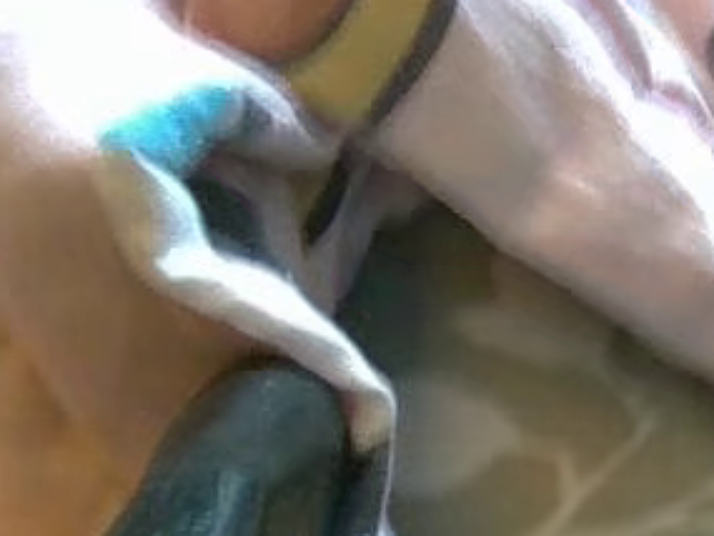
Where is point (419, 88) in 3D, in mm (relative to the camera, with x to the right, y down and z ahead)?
(10, -27, 157)

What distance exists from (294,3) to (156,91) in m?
0.033

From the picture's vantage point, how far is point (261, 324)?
0.098 metres

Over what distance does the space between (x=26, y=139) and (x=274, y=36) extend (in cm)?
4.6

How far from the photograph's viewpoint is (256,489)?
7.3 cm

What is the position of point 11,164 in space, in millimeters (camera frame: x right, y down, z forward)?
(-35, -10, 110)

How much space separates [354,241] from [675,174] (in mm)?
58

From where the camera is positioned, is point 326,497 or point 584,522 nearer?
point 326,497

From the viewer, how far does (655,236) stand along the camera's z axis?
0.552 feet

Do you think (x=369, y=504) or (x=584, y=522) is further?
(x=584, y=522)

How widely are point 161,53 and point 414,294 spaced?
0.083 m

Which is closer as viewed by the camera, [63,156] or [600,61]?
[63,156]

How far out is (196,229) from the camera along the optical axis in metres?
0.103

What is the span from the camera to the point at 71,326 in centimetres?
11.3

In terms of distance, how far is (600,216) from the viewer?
16.6 centimetres

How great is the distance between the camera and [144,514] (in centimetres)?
7.1

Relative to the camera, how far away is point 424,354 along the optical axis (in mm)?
193

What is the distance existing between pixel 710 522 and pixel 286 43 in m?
0.113

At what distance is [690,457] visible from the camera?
18.2 centimetres

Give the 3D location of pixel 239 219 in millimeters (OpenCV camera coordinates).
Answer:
(-14, -6, 130)
